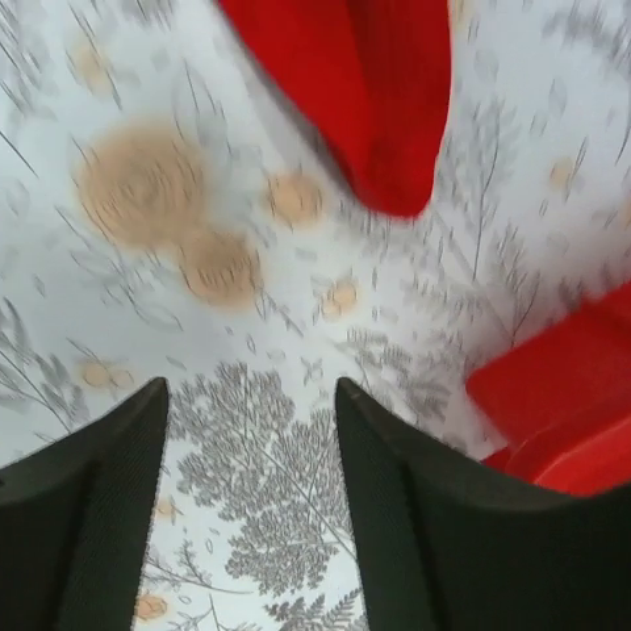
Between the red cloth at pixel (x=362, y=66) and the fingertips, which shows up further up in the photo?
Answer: The red cloth at pixel (x=362, y=66)
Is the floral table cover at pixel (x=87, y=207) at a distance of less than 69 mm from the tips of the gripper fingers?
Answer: No
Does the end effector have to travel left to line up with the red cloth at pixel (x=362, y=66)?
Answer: No
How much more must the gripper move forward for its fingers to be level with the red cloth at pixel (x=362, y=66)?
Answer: 9.5 cm
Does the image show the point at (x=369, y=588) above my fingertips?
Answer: No
